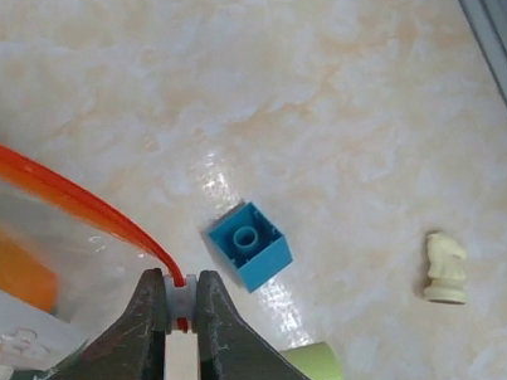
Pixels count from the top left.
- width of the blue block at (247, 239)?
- 3.2 centimeters.
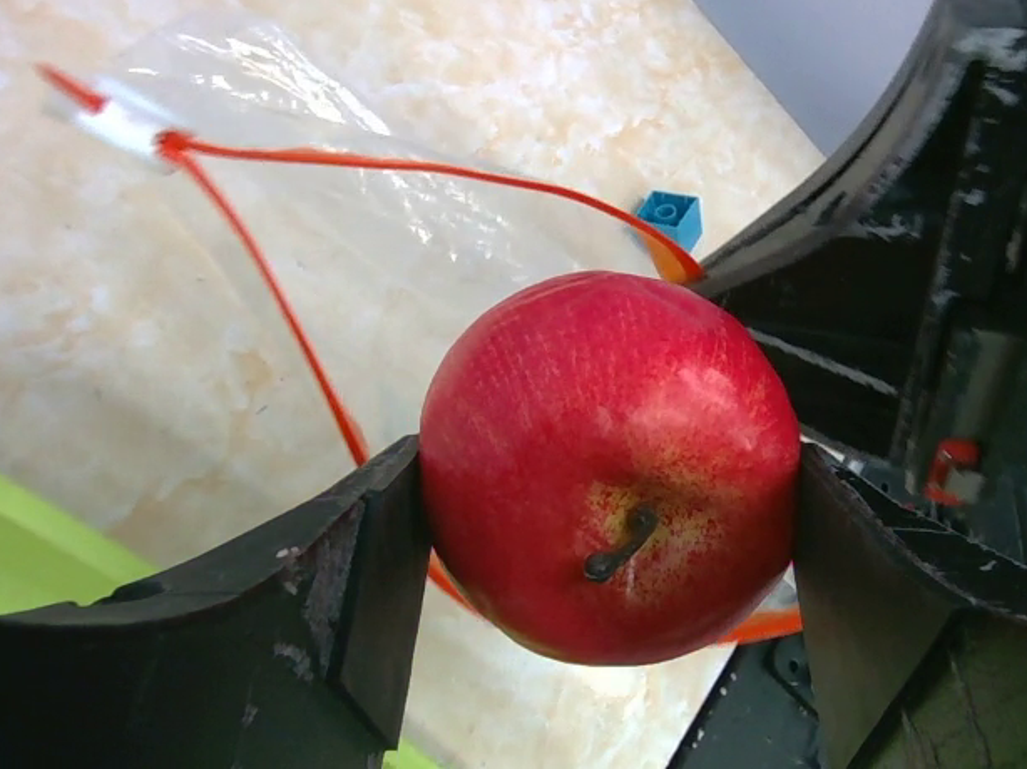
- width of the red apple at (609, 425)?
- 6.7 centimeters.
